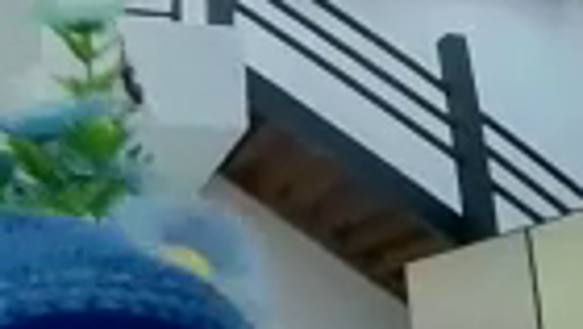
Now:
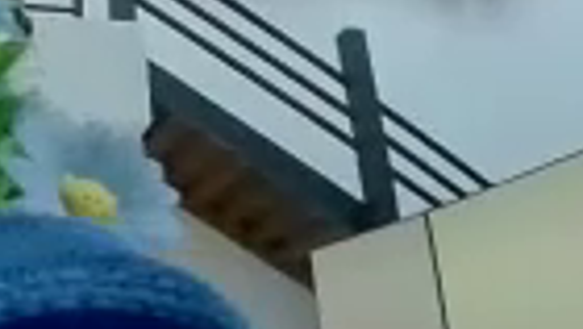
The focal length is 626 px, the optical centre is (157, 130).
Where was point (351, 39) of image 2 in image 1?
[453, 45]
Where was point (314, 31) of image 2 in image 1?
[415, 37]
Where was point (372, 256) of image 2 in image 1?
[469, 272]
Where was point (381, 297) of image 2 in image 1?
[476, 315]
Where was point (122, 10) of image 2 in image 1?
[220, 14]
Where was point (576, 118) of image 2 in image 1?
out of view
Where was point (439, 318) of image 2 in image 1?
out of view
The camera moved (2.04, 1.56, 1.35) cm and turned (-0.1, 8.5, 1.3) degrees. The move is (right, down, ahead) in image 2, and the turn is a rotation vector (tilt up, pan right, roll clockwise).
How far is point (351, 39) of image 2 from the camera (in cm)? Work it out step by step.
Match in image 1: (453, 45)
Lens distortion: too large to triangulate
Depth by eye: about 412.2 cm
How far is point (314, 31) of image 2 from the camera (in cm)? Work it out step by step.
Match in image 1: (415, 37)
Lens distortion: too large to triangulate
Depth by eye: about 550.2 cm
